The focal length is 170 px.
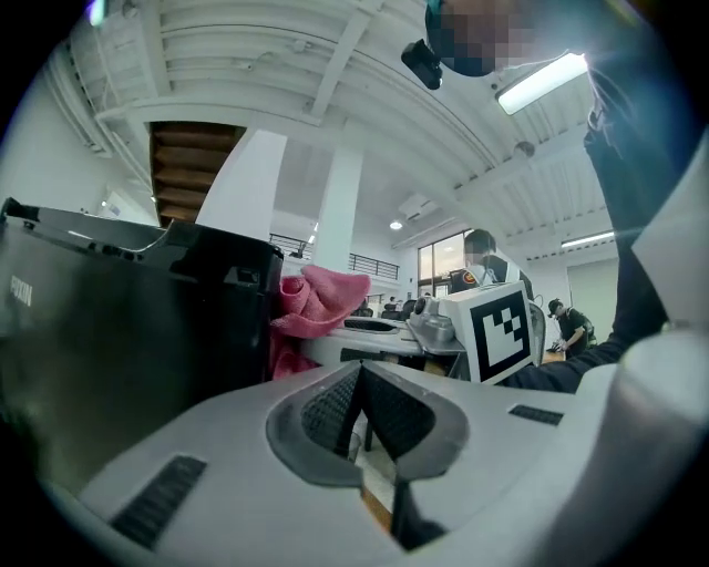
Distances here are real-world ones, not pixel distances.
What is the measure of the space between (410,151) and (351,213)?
1.23m

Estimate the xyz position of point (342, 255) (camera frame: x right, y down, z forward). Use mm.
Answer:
(-93, -149, 1048)

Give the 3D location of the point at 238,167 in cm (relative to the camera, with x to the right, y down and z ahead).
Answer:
(-101.2, -94.7, 109.4)

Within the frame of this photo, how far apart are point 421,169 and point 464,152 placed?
1.751 feet

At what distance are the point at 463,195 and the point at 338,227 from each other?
1870 mm

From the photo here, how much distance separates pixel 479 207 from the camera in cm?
216.9

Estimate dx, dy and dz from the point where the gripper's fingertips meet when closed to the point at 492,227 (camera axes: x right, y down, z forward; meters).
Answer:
(2.345, -0.948, 2.289)

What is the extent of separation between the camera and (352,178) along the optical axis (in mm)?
1173

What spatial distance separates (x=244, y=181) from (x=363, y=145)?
1.21 m

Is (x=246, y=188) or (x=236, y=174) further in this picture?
(x=246, y=188)

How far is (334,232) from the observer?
104.3cm

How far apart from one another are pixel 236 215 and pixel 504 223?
4001 millimetres

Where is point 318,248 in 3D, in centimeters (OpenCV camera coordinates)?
(-23.4, -18.1, 98.0)

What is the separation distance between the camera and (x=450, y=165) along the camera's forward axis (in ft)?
5.28

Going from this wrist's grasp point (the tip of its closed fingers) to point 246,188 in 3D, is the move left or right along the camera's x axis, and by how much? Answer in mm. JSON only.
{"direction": "left", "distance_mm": 1198}

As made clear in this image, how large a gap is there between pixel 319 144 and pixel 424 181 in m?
1.17

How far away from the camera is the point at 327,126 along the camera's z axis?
47.00 inches

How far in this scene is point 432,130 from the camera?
1237 millimetres

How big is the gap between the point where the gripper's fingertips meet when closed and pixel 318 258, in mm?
913

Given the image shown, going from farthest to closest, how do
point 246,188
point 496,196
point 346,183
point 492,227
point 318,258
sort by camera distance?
1. point 492,227
2. point 496,196
3. point 246,188
4. point 346,183
5. point 318,258

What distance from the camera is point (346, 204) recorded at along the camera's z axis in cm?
111.3

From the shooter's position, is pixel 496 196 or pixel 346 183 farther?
pixel 496 196

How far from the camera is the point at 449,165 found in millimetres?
1612

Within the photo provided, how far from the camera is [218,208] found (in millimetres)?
1012

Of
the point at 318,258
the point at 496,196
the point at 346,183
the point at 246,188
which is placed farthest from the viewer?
the point at 496,196

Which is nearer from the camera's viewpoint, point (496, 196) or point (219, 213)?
point (219, 213)
